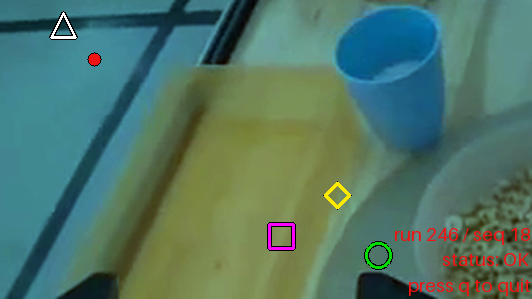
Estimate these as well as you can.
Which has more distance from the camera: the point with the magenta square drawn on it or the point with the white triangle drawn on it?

point with the white triangle drawn on it

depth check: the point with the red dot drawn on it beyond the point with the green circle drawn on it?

Yes

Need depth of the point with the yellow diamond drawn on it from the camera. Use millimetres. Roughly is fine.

566

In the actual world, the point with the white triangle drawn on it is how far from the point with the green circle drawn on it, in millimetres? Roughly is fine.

2336

